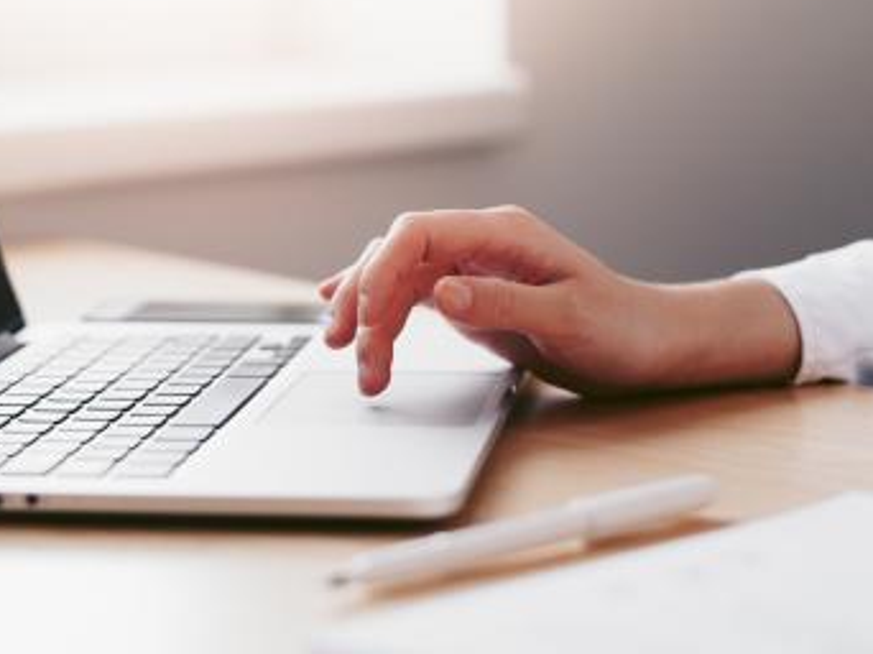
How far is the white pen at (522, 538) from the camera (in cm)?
60.6
